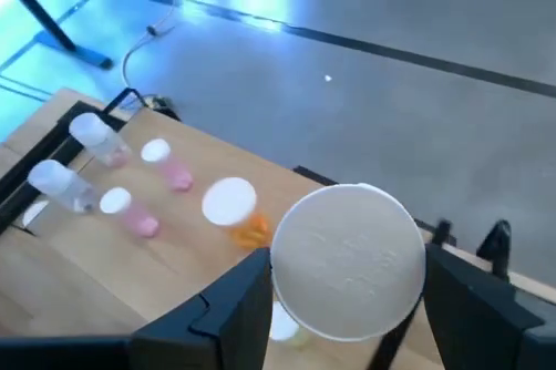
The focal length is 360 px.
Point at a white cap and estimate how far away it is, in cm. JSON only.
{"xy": [50, 177], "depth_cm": 35.4}
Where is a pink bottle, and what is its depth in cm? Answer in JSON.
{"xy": [156, 155], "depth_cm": 34.0}
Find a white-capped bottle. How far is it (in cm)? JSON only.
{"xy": [90, 131], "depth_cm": 38.1}
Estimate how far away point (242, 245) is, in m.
0.34
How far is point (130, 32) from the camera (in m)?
2.39
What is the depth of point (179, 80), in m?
2.04
